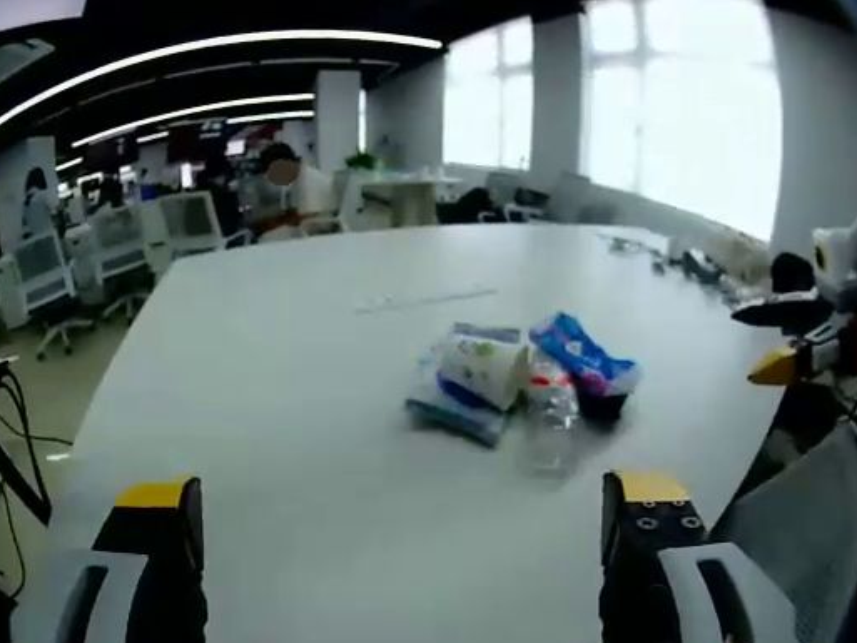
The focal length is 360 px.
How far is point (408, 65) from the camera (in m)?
4.625
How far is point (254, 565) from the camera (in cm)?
21.5
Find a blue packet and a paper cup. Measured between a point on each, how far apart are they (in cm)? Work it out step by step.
Blue packet: at (602, 376), depth ≈ 33.0 cm
Paper cup: at (486, 368), depth ≈ 35.6 cm
Offset across the image ≈ 12.8 cm
Depth offset = 35.6 - 33.0 = 2.6 cm
Distance = sqrt(offset across the image^2 + depth offset^2) = sqrt(12.8^2 + 2.6^2) = 13.1 cm
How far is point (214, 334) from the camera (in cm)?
53.8
